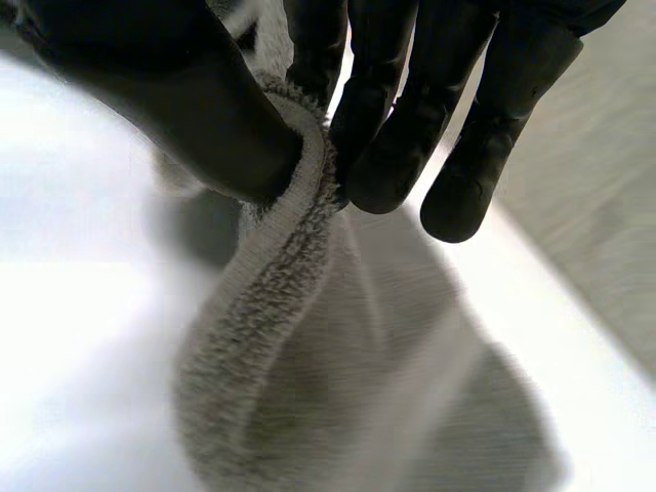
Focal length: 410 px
(1) Distance of the spot at x=67, y=369 from the lens?
[A] 0.184 m
[B] 0.108 m
Solution: A
(2) Range to the spot at x=571, y=244?
[A] 0.601 m
[B] 0.279 m
Solution: A
(3) depth of the spot at x=567, y=419
[A] 0.364 m
[B] 0.744 m
[C] 0.520 m
Solution: A
